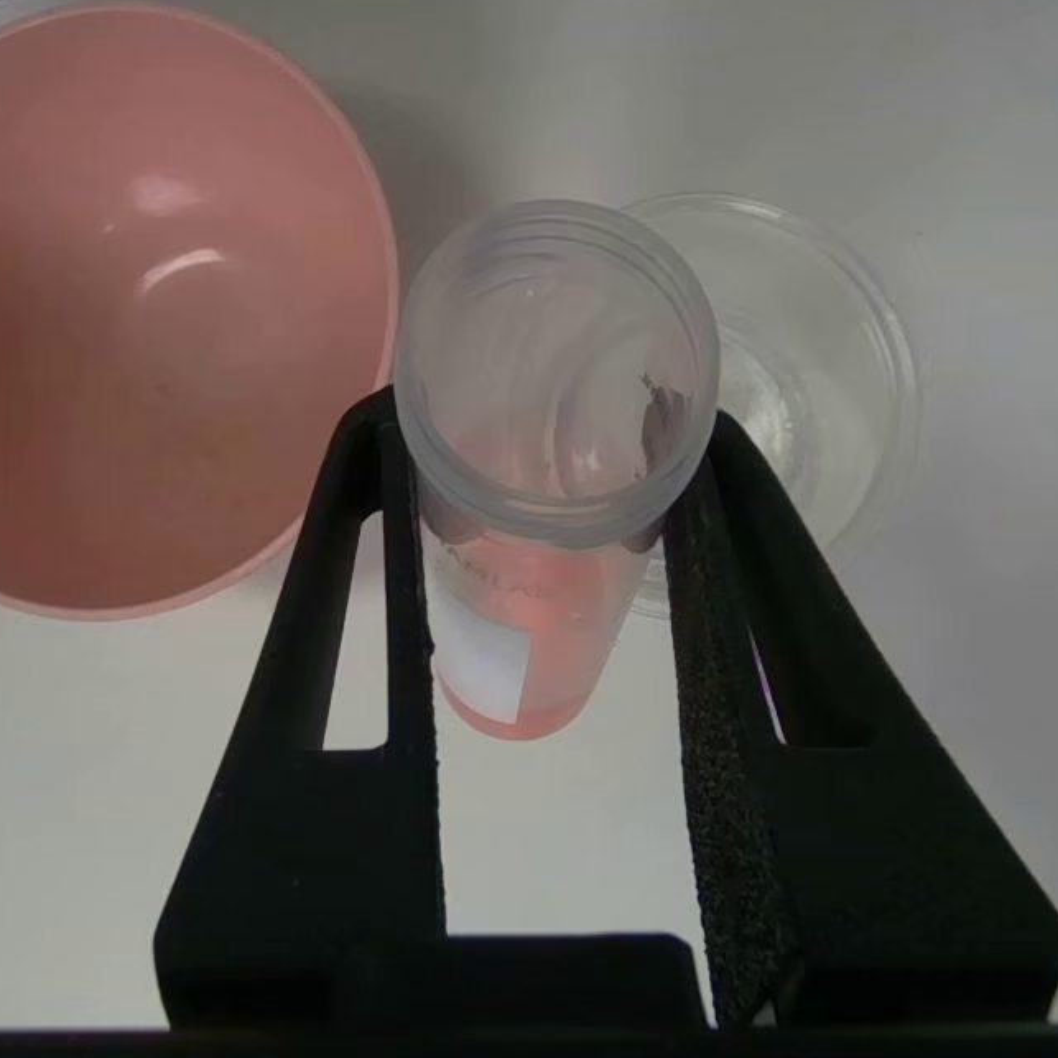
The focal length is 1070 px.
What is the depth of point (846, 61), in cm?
30.5
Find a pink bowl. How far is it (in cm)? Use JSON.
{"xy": [101, 303], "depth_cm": 32.1}
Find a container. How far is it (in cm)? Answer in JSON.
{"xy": [808, 371], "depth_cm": 30.2}
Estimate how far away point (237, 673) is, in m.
0.327
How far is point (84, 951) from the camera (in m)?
0.331
